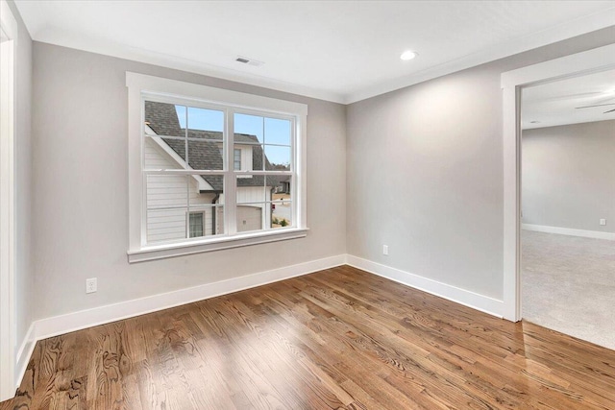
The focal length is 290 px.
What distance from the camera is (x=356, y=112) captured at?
419 cm

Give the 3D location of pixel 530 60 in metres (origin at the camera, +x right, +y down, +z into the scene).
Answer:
(1.90, -1.23, 2.50)

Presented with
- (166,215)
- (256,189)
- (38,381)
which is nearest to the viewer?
(38,381)

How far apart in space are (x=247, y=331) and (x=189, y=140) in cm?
202

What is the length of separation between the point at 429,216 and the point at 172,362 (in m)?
2.85

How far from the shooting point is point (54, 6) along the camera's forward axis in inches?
80.0

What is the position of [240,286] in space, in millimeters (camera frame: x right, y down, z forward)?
(-781, 955, 3436)

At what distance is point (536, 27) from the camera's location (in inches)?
91.7

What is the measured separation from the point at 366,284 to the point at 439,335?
1242 millimetres

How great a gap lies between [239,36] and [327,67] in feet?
3.48

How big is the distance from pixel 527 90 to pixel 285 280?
13.6 feet

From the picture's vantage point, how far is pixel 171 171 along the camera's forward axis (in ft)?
9.87

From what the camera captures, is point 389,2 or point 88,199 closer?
point 389,2

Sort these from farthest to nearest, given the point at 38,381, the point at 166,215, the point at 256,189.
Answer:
the point at 256,189 → the point at 166,215 → the point at 38,381

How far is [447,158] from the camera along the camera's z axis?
3.15m

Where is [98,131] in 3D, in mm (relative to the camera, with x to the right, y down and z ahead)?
(-1835, -649, 2580)

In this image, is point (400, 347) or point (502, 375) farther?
point (400, 347)

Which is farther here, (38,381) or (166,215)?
(166,215)

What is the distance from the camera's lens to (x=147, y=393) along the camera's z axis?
5.84 feet

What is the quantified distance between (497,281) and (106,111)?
390cm

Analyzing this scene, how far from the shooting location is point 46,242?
2383mm

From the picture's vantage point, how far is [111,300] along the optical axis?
8.81ft

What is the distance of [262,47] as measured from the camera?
2.68 m
